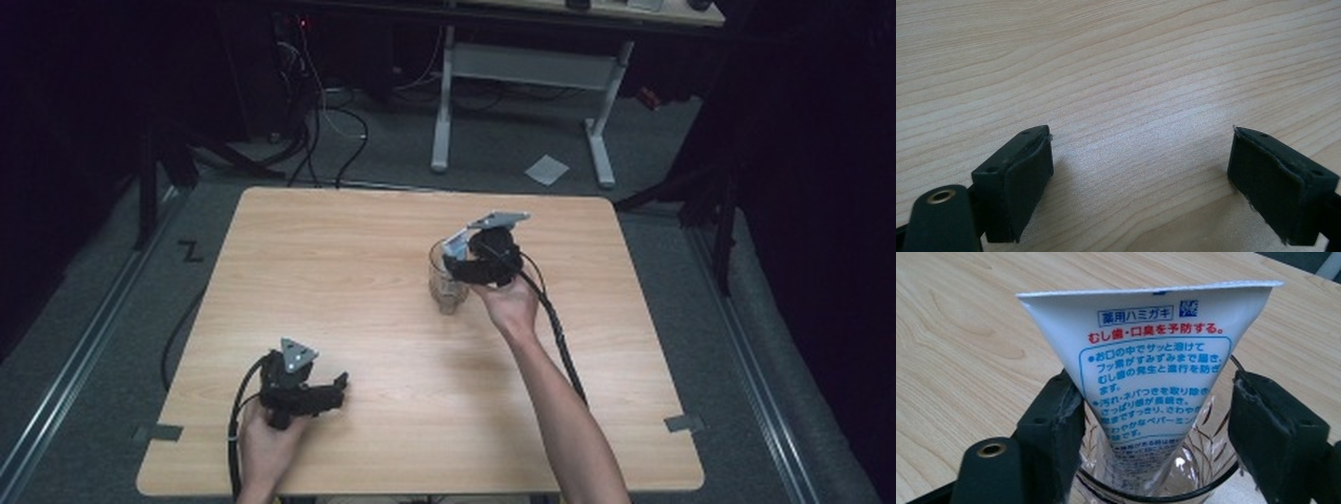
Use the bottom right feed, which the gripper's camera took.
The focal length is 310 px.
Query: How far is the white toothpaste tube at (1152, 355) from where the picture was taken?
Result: 8.0 cm from the camera.
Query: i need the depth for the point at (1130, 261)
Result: The camera is 32.5 cm from the point at (1130, 261).
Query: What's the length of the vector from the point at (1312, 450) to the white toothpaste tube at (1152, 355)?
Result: I'd say 4.4 cm.
